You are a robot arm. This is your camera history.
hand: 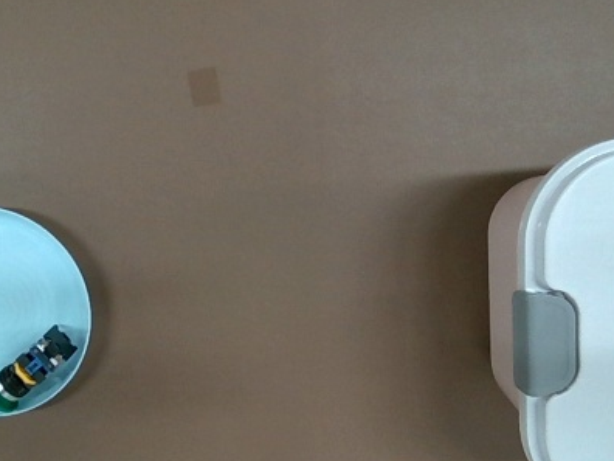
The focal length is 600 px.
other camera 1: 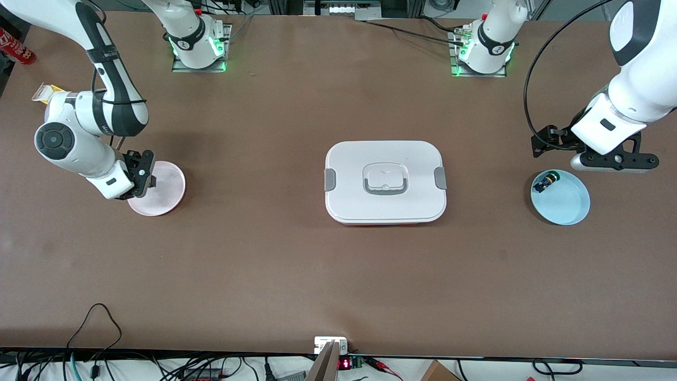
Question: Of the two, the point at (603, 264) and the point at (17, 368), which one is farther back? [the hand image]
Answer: the point at (17, 368)

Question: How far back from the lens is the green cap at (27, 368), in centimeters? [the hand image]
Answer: approximately 47.2 centimetres

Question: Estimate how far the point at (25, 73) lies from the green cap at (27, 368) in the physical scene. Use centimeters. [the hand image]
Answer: approximately 24.8 centimetres

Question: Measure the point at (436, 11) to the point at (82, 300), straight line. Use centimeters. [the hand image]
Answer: approximately 38.2 centimetres

